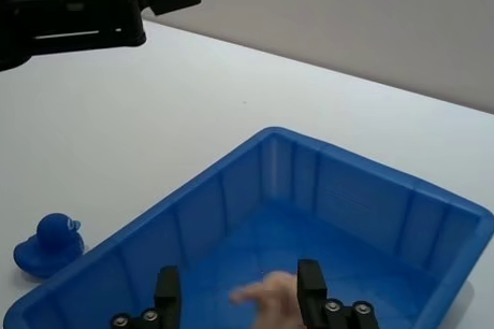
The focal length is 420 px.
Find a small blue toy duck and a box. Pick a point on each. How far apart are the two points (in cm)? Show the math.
Small blue toy duck: at (48, 243), depth ≈ 32.6 cm
Box: at (207, 202), depth ≈ 31.6 cm
Offset across the image ≈ 12.8 cm
Depth offset = 32.6 - 31.6 = 1.0 cm
Straight-line distance = √(offset across the image² + depth offset²) = √(12.8² + 1.0²) = 12.8 cm
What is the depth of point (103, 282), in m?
0.265
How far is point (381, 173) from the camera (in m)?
0.299
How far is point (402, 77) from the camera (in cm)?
53.2
